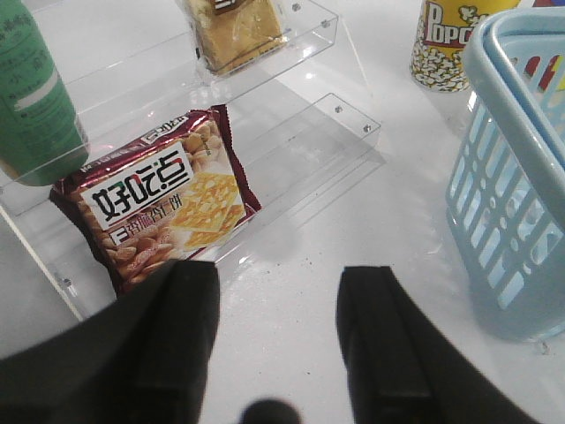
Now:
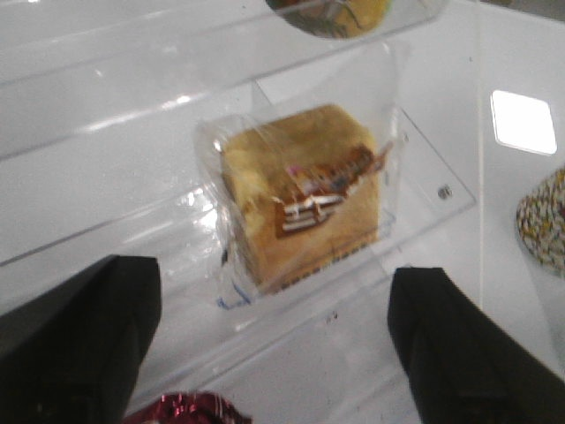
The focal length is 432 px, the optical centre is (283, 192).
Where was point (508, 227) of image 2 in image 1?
[405, 75]
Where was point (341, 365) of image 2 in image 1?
[301, 162]
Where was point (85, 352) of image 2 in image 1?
on the gripper
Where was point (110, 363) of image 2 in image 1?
on the gripper
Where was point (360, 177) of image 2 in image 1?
out of view
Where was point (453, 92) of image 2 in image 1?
[355, 11]
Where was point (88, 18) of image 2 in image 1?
[91, 22]
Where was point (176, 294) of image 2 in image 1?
hidden
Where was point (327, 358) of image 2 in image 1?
[291, 160]
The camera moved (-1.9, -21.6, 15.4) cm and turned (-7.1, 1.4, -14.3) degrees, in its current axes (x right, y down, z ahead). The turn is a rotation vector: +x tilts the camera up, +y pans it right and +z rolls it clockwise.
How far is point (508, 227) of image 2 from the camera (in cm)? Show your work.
In image 1: (405, 75)
Lens distortion: small
Corrected for the turn = (405, 75) rotated by (7.1, -1.4, 14.3) degrees = (431, 51)
Parallax in y = 51 - 227 = -176 px
Pixels from centre = 51 - 192 = -141 px
Depth = (focal length * move down - pixels from centre * move ahead) / parallax = (432 * (-21.6) - (-141) * 15.4) / (-176) = (-9331.2 - (-2171.4)) / (-176) = -7159.8 / (-176) = 40.7 cm
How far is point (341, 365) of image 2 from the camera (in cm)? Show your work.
In image 1: (301, 162)
Lens distortion: small
Corrected for the turn = (301, 162) rotated by (7.1, -1.4, 14.3) degrees = (304, 112)
Parallax in y = 112 - 365 = -253 px
Pixels from centre = 112 - 192 = -80 px
Depth = (focal length * move down - pixels from centre * move ahead) / parallax = (432 * (-21.6) - (-80) * 15.4) / (-253) = (-9331.2 - (-1232)) / (-253) = -8099.2 / (-253) = 32.0 cm
